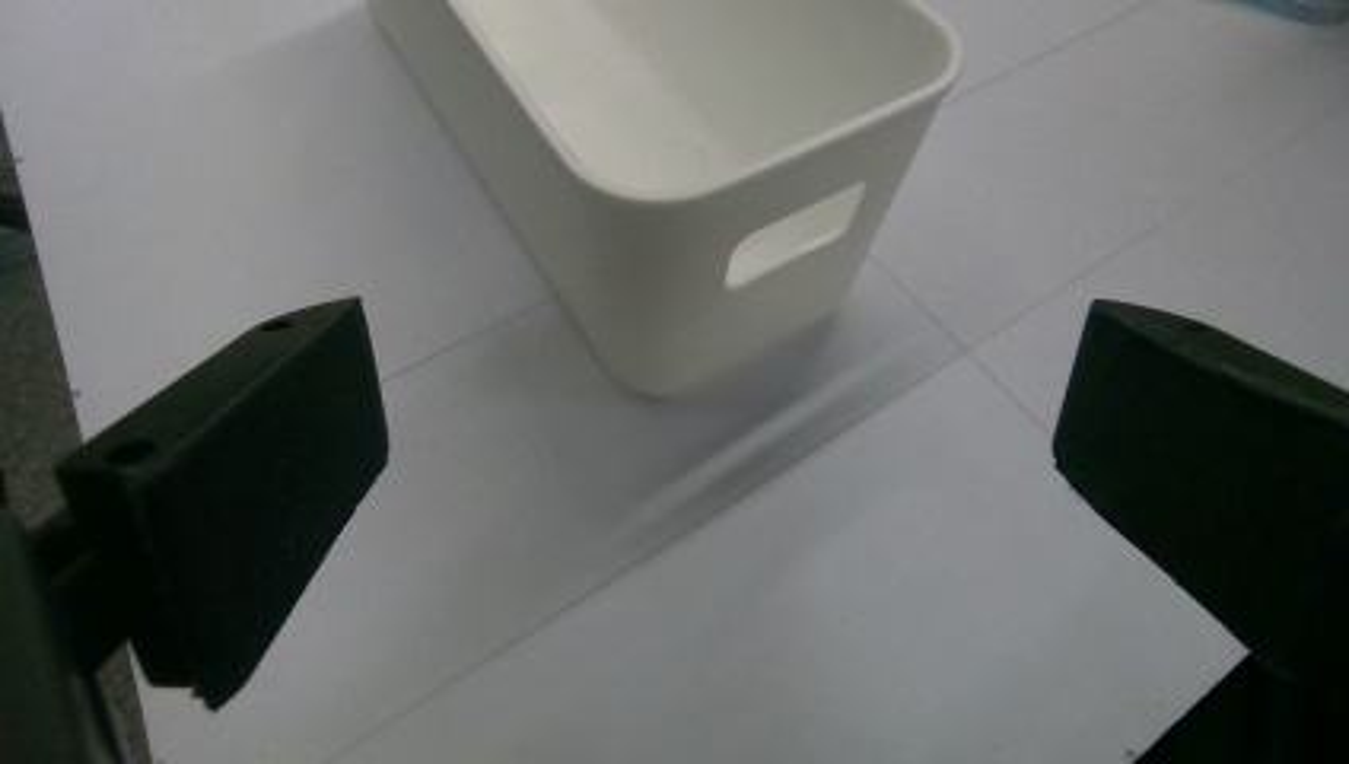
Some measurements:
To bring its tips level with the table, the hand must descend 9.9 cm.
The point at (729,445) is 0.0 cm above the table.
